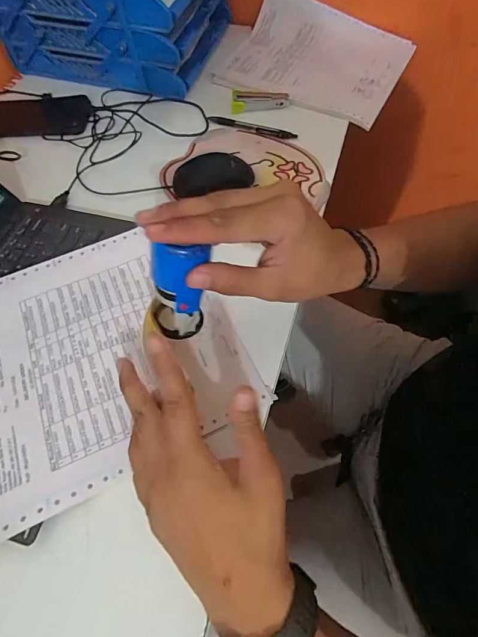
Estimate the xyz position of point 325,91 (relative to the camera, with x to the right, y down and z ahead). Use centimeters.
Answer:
(14.0, -37.0, 54.7)

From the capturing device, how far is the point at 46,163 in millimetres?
502

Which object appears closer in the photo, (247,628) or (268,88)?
(247,628)

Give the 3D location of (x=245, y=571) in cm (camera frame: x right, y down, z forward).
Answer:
(0.4, 15.6, 25.3)

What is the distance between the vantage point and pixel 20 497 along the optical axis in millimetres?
309

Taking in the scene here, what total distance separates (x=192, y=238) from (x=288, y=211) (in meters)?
0.069

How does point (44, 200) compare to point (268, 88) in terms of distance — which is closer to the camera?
point (44, 200)

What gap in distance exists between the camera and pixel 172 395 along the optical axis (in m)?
0.265

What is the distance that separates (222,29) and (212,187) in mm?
422

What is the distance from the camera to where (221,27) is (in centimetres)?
63.3

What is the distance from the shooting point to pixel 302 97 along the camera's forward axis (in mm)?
546

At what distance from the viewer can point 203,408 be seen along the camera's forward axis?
354 millimetres

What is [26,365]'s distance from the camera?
356 mm

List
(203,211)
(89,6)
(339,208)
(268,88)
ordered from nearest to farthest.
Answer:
(203,211) < (89,6) < (268,88) < (339,208)

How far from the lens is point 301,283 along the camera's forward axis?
0.281 m

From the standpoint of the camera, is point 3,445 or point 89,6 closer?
point 3,445

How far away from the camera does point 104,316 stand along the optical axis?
378 millimetres

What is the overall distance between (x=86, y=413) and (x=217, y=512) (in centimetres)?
15.3

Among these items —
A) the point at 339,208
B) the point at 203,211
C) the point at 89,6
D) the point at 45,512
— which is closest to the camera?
the point at 203,211

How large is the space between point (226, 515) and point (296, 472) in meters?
0.795

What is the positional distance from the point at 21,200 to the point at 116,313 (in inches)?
9.81

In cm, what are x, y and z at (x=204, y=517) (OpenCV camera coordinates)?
(-2.3, 12.9, 26.0)
